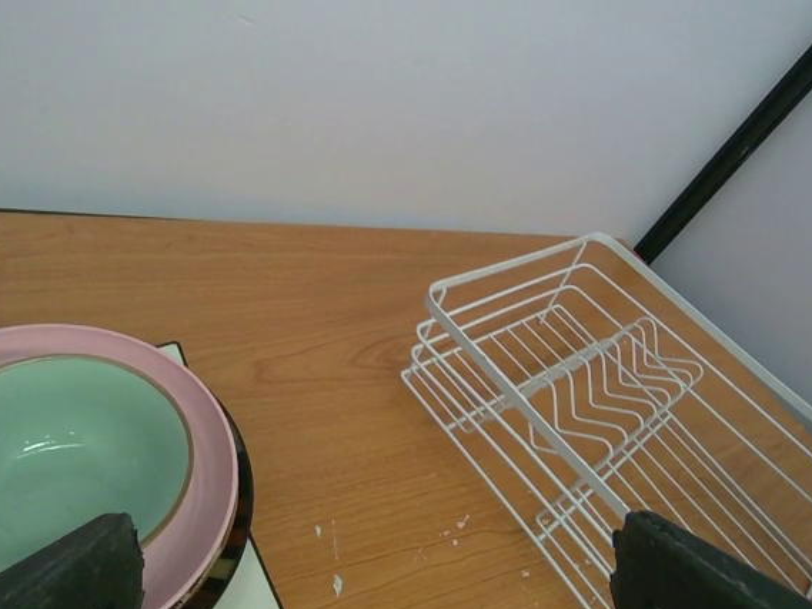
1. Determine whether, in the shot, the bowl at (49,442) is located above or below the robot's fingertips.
Above
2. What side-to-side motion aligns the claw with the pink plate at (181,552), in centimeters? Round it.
Left: 10 centimeters
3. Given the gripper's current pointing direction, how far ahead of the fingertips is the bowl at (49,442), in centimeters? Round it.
17 centimeters
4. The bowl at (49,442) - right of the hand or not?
No
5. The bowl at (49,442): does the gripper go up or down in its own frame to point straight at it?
Down
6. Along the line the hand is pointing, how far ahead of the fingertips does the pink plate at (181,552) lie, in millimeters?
152 millimeters
